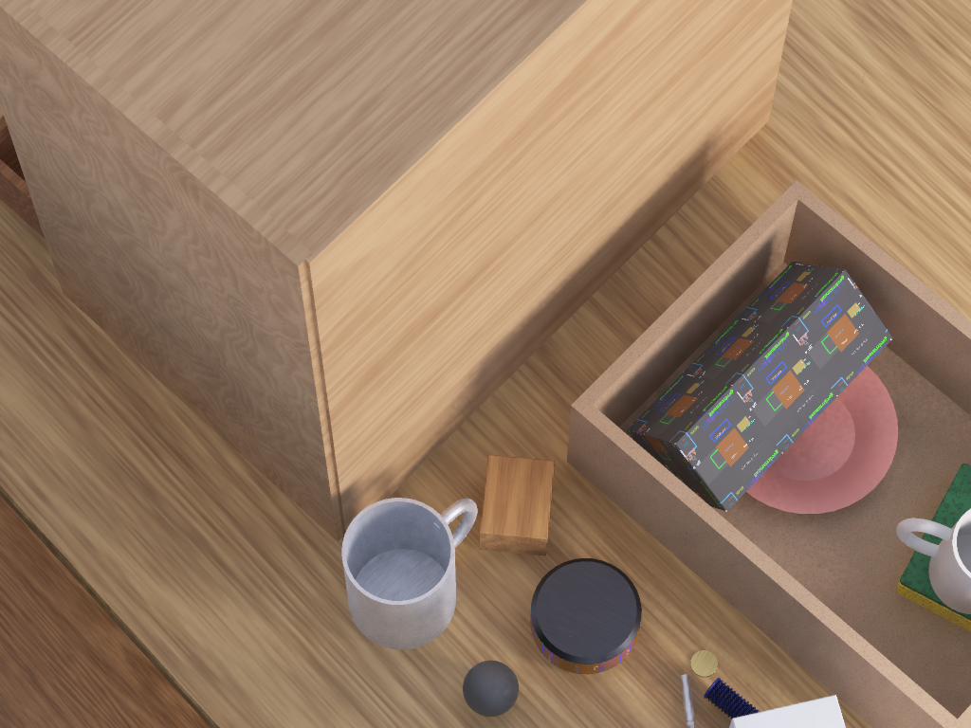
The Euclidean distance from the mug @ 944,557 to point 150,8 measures 0.74 meters.
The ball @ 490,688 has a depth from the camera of 2.16 meters.
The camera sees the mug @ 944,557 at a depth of 2.15 meters.
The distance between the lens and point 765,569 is 2.12 meters.
